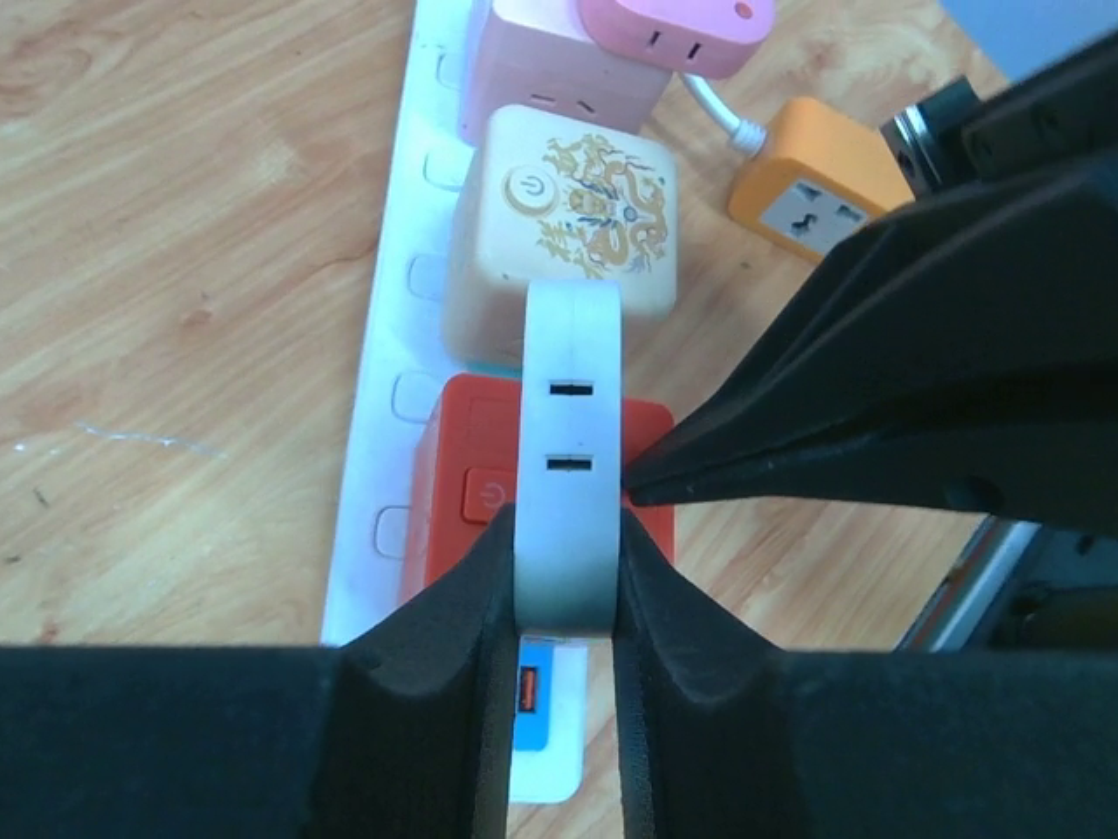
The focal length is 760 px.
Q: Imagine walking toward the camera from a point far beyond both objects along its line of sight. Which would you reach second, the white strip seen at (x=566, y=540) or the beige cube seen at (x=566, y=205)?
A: the white strip
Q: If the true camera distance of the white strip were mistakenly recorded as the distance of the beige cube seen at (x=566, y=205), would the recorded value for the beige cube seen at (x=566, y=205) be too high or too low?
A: too low
